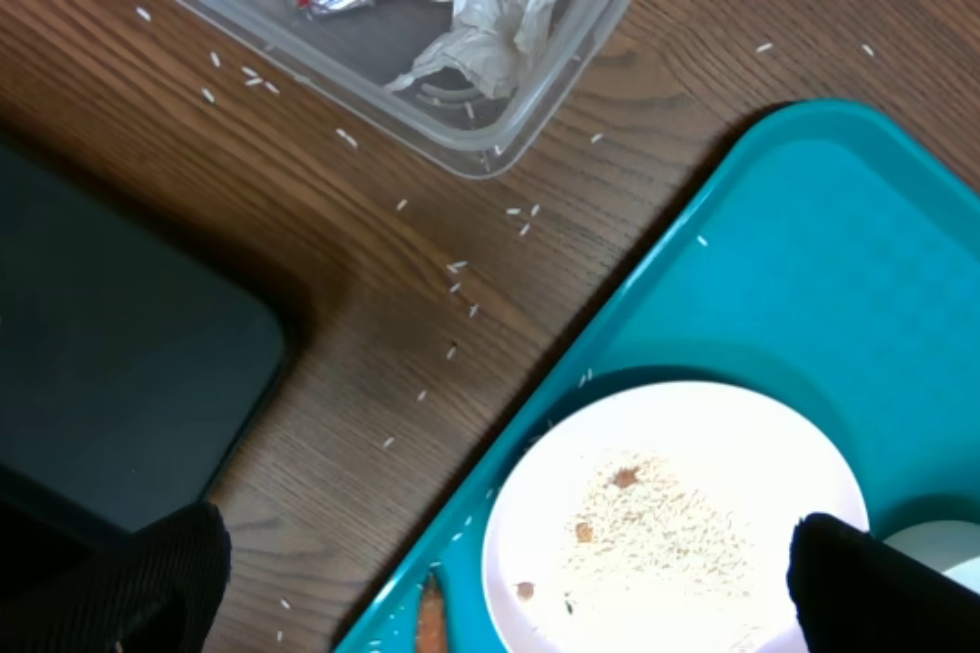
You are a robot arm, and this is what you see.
Distance of the teal tray at pixel (855,300) from the gripper fingertips?
Answer:
250mm
